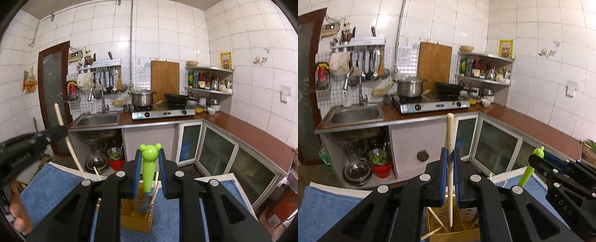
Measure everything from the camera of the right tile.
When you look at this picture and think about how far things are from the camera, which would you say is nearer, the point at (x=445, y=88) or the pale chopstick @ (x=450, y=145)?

pale chopstick @ (x=450, y=145)

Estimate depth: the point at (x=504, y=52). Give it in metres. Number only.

1.59

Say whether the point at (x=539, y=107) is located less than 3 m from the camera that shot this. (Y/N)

Y

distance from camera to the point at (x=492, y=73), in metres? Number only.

1.53

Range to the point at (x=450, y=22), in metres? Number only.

1.40

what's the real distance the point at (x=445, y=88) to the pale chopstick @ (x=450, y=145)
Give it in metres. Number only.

1.25

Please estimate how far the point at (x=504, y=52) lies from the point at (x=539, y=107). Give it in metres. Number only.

0.90

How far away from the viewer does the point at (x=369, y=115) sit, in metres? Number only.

0.99

